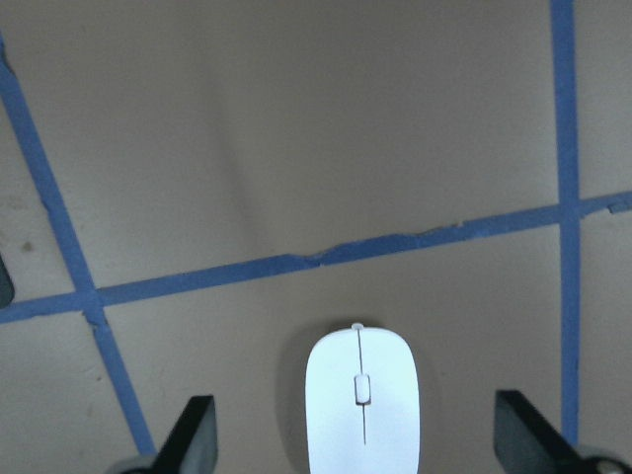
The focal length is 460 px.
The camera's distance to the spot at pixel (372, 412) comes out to 220 mm.
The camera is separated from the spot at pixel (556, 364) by 235 mm.
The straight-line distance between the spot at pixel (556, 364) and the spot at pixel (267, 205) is 168 mm.
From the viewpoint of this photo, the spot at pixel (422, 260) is 211 mm away.
